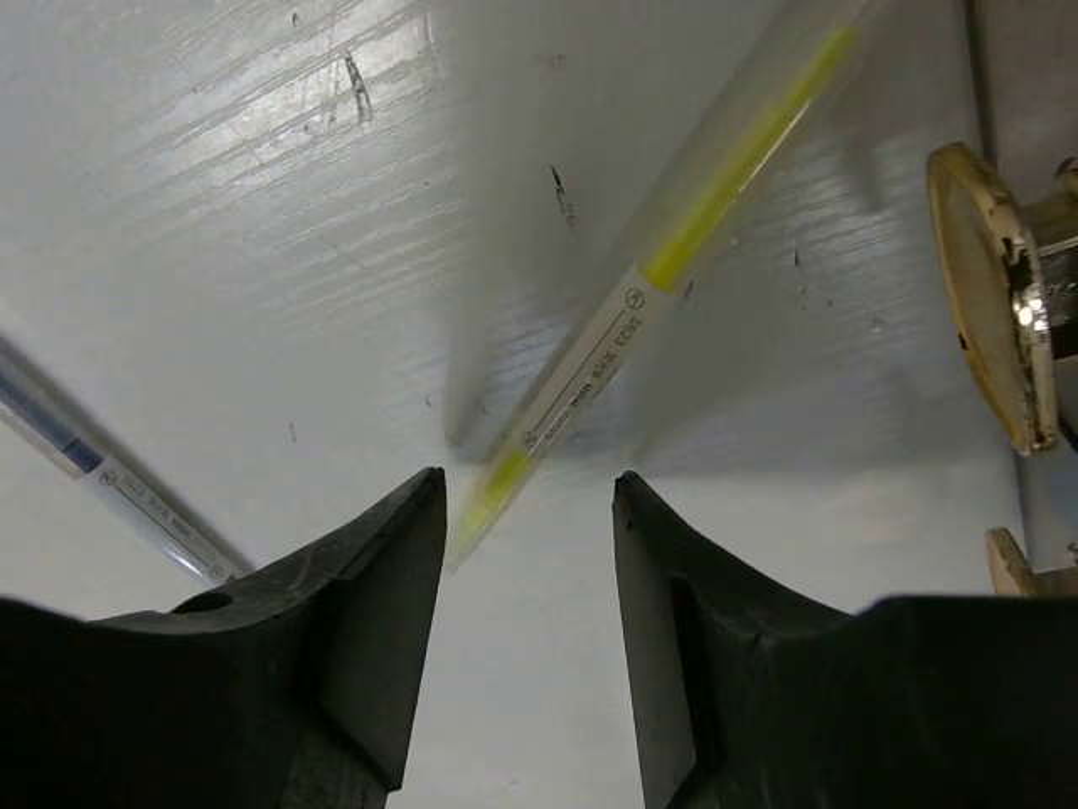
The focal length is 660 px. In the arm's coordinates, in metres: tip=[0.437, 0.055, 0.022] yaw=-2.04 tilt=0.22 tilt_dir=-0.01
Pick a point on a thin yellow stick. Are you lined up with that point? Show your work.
Thin yellow stick: at (674, 253)
Spot straight below the gripper: (531, 465)
Gap right in the image ≈ 0.027 m
Gap up in the image ≈ 0.056 m
Image right, in the arm's axes = (cos(yaw), sin(yaw)) = (cos(-2.04), sin(-2.04)) = (-0.452, -0.892)
Image up, in the arm's axes = (-sin(yaw), cos(yaw)) = (0.892, -0.452)
Move = gap right × image right + gap up × image up = 0.027 × (-0.452, -0.892) + 0.056 × (0.892, -0.452) = (0.038, -0.049) m
New position = tip + move = (0.437, 0.055) + (0.038, -0.049) = (0.475, 0.006) m
Length of the move = √(0.038² + (-0.049)²) = 0.062 m
Lined up (within 0.02 m)? 0.062 ≥ 0.02, so no
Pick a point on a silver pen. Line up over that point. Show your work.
Silver pen: at (101, 472)
Spot straight below the gripper: (531, 465)
Gap right in the image ≈ -0.107 m
Gap up in the image ≈ -0.007 m
Image right, in the arm's axes = (cos(yaw), sin(yaw)) = (cos(-2.04), sin(-2.04)) = (-0.452, -0.892)
Image up, in the arm's axes = (-sin(yaw), cos(yaw)) = (0.892, -0.452)
Move = gap right × image right + gap up × image up = -0.107 × (-0.452, -0.892) + (-0.007) × (0.892, -0.452) = (0.042, 0.099) m
New position = tip + move = (0.437, 0.055) + (0.042, 0.099) = (0.479, 0.154) m
Length of the move = √(0.042² + 0.099²) = 0.108 m
Lined up before moving (within 0.02 m)? 0.108 ≥ 0.02, so no
